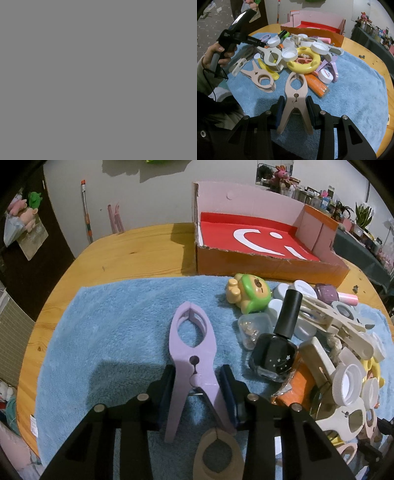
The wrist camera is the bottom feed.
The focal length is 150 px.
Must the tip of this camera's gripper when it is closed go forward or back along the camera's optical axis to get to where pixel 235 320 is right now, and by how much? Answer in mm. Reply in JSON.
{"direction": "forward", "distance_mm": 19}

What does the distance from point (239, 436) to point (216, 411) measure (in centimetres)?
3.7

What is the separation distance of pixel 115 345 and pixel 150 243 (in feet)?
0.729

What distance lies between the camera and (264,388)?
0.115 meters

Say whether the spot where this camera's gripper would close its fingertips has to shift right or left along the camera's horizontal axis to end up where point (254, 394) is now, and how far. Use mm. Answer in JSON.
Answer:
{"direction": "right", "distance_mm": 34}

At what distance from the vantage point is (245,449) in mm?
90

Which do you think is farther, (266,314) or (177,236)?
(177,236)

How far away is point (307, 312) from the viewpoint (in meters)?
0.126

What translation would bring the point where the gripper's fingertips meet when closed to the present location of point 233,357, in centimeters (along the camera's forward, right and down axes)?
(0.0, 3.2, -1.1)

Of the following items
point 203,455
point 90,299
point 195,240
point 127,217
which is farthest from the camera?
point 127,217

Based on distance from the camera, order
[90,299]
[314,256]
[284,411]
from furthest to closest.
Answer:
1. [314,256]
2. [90,299]
3. [284,411]

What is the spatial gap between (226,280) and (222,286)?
0.036 feet

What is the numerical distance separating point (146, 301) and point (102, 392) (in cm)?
11.1

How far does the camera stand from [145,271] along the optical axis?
0.206m

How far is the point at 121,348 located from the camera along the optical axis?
5.44 inches

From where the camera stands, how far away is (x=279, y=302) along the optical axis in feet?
0.485

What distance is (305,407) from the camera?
8.8 centimetres

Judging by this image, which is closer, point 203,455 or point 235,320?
point 203,455

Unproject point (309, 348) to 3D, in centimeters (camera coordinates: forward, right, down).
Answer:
(9.2, 8.6, 1.3)

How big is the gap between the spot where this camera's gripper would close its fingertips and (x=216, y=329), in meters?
0.043

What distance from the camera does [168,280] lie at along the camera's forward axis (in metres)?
0.182

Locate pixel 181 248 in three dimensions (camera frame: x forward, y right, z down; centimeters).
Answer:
(23.5, -2.8, -14.4)

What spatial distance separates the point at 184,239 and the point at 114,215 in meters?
1.137

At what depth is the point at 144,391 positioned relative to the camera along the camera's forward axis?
4.62 inches

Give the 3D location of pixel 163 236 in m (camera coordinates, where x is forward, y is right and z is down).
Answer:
(0.267, -0.071, -0.199)

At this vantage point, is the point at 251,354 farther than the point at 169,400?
Yes

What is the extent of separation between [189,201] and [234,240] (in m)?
0.983
